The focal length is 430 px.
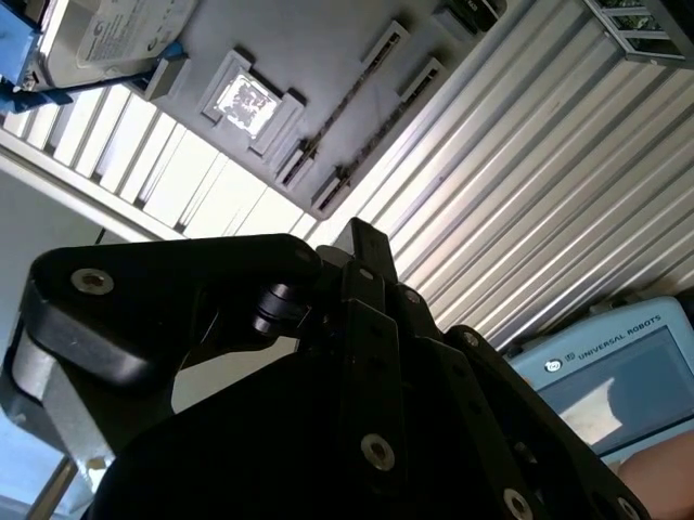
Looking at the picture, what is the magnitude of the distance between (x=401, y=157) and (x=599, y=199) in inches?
7.08

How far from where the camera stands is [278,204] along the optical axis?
37.6cm

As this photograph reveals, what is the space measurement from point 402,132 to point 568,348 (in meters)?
0.257

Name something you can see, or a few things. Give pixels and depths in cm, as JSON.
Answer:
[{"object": "ram", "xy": [345, 106], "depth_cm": 32.6}, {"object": "light-blue pendant", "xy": [613, 379], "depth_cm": 43.4}, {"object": "grey holder tray", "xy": [316, 49], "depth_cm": 30.8}]

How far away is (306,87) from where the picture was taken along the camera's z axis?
32.0cm

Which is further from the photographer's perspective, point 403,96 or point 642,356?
point 642,356

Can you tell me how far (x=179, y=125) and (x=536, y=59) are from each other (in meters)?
0.280

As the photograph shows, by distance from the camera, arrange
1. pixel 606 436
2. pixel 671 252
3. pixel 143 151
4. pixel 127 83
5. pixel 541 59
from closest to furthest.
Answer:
pixel 127 83
pixel 541 59
pixel 143 151
pixel 671 252
pixel 606 436

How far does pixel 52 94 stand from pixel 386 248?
0.184 metres

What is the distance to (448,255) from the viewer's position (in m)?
0.403

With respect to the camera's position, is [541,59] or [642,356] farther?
[642,356]

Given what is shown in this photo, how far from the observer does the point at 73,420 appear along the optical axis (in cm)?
6.9

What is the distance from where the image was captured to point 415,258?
1.322ft

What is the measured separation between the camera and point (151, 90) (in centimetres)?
28.6

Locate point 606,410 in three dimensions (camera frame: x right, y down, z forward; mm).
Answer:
(283, 164, 462)

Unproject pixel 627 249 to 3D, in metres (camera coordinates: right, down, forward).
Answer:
(0.263, -0.009, 0.398)

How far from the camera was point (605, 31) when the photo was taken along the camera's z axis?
30.8 cm

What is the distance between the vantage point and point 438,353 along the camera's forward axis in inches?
3.79
